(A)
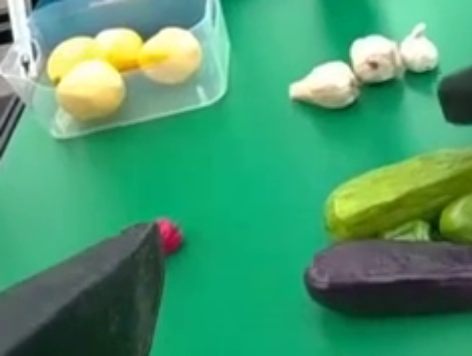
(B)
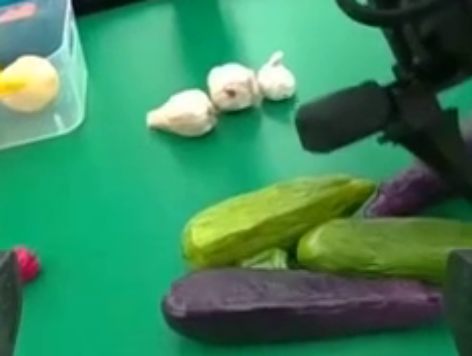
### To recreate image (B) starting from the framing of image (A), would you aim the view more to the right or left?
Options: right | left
right

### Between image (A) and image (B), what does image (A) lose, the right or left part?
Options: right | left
right

